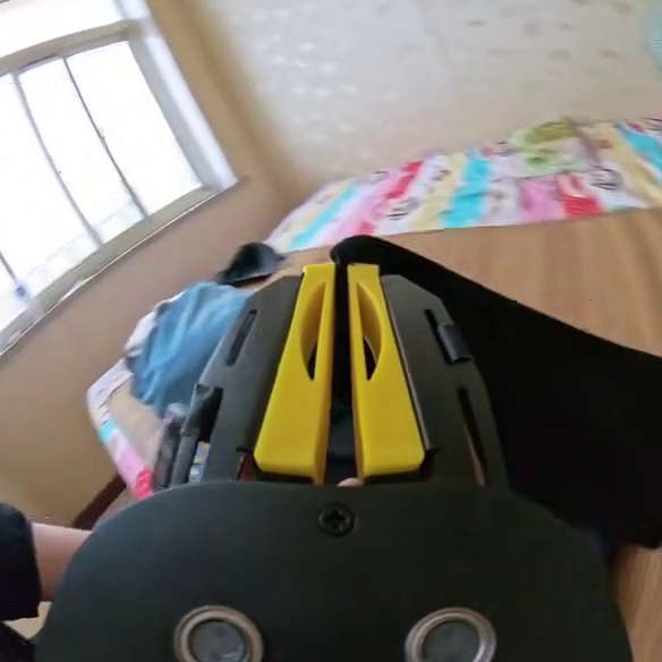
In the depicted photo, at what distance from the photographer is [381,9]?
887 mm

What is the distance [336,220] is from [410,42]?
0.873 meters

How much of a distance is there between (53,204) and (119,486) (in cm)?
147.5

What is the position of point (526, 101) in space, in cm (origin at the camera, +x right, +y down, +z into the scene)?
(82.1, -89.8, 92.6)

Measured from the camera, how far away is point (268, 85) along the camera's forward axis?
1407 millimetres

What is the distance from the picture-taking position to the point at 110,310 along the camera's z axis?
51.90 inches

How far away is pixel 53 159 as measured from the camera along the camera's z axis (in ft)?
3.555

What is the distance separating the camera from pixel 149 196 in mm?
1504

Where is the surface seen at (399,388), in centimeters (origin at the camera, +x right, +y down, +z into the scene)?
(1.6, 1.4, 7.7)

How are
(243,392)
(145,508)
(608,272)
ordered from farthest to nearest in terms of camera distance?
1. (608,272)
2. (243,392)
3. (145,508)

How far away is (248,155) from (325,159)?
1.668 ft

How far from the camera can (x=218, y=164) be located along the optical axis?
1.652 metres

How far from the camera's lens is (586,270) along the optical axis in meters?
0.454

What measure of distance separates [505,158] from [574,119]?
0.401 metres

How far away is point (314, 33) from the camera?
3.547 ft

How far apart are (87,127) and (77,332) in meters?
1.089

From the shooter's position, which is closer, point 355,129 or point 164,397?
point 164,397

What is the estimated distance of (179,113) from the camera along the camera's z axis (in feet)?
4.854

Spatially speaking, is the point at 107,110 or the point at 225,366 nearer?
the point at 225,366

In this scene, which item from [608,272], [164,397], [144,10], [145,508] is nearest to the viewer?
[145,508]

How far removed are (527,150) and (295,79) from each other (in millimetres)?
1221

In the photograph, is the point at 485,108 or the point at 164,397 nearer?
the point at 164,397

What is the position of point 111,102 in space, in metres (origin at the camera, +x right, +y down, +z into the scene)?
(-1.264, -1.215, 1.221)
